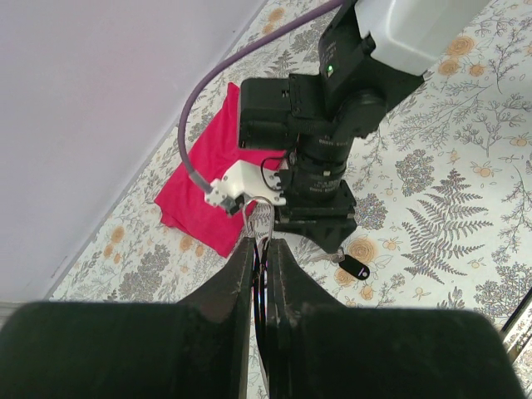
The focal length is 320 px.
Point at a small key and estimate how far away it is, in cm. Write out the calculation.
Position in the image: (353, 266)
Endpoints: (343, 259), (368, 276)
Apparent size = sqrt((368 - 343)**2 + (276 - 259)**2) = 30 px
Physical size ~ 4.1 cm
Depth = focal length * physical size / apparent size = 320 * 4.1 / 30 = 43.7 cm
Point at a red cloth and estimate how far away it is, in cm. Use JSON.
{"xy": [214, 151], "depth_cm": 64.6}
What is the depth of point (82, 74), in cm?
60.5
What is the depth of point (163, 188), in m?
0.659
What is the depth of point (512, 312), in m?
0.363
